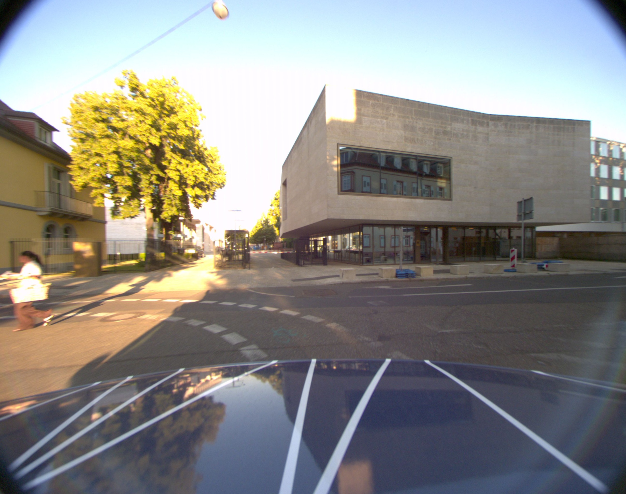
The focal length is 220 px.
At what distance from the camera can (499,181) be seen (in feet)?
50.2

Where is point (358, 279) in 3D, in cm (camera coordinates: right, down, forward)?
(221, 153, 1112)

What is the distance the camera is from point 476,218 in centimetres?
1490

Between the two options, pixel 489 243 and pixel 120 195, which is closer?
pixel 120 195

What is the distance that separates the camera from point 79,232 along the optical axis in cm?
1695

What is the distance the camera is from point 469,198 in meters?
14.7

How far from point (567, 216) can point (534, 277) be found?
9.84m

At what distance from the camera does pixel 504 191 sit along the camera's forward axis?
15338mm

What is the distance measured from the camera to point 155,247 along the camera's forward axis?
14.7m

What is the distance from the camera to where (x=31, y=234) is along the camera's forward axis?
13101 mm

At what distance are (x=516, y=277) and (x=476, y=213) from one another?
5.49 meters

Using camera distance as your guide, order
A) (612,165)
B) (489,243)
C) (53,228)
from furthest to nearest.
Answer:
(612,165), (489,243), (53,228)

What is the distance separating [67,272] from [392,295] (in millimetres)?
21108

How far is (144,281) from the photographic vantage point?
38.0ft

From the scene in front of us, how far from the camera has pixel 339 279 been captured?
38.0ft

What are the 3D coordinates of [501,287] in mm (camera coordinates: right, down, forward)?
(7664, 1550, 9013)

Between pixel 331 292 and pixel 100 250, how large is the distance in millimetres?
13373

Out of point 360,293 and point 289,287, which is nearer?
point 360,293

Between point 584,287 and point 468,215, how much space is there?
7.06 m

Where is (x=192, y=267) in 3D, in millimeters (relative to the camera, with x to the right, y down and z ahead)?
(-9831, 1464, 17696)

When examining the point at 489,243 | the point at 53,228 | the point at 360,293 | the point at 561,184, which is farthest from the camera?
the point at 489,243

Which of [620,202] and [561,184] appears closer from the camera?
[561,184]

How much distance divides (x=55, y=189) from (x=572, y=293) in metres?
28.3
